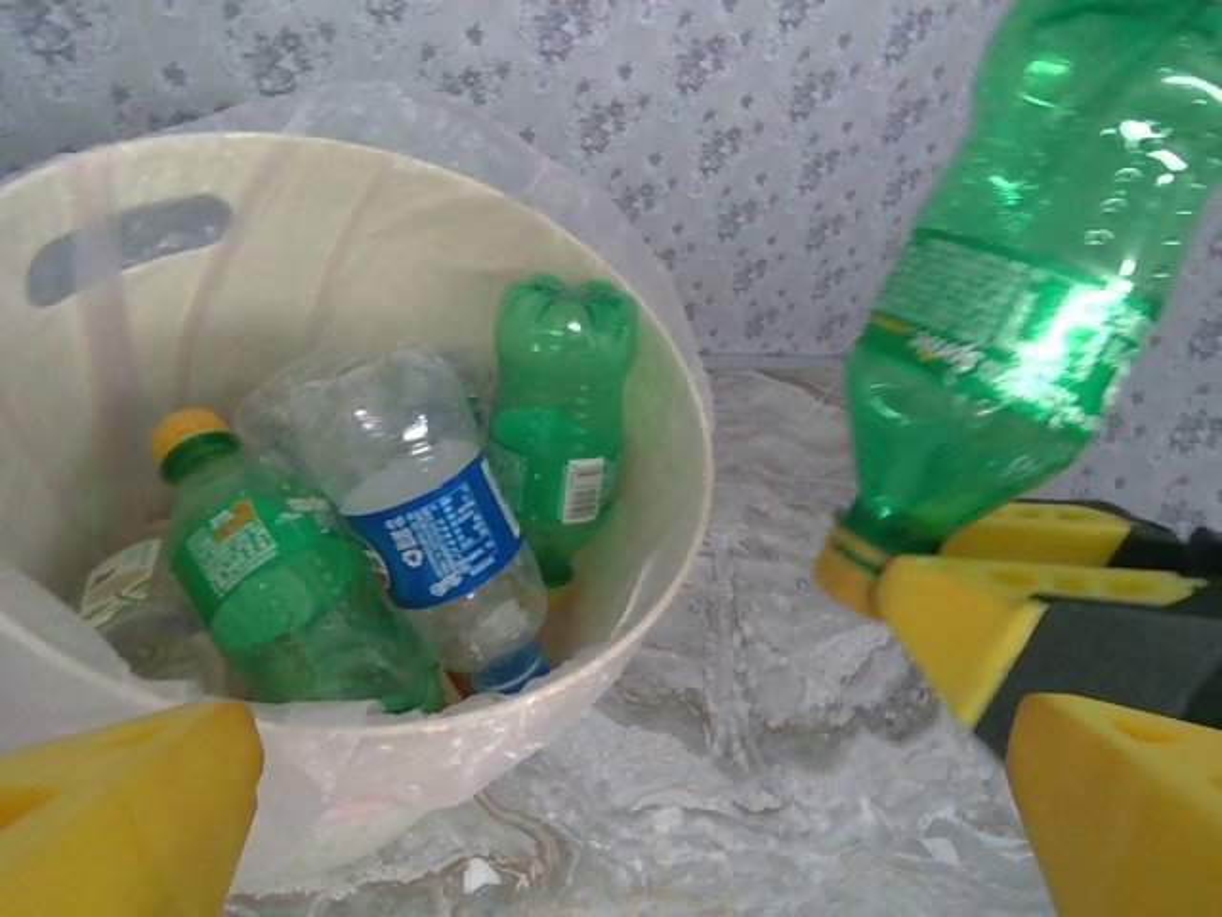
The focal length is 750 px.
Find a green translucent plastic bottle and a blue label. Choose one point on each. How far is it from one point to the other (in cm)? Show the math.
Green translucent plastic bottle: at (1028, 285), depth: about 15.8 cm
Blue label: at (443, 543), depth: about 26.7 cm
Gap in the image plane: about 16.3 cm
Depth gap = 26.7 - 15.8 = 10.9 cm
Distance = sqrt(gap in the image plane^2 + depth gap^2) = sqrt(16.3^2 + 10.9^2) = 19.6 cm
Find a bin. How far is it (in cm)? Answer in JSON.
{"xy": [358, 218], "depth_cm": 35.1}
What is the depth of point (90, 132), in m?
0.460
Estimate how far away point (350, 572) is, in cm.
28.1
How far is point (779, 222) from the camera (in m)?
0.739
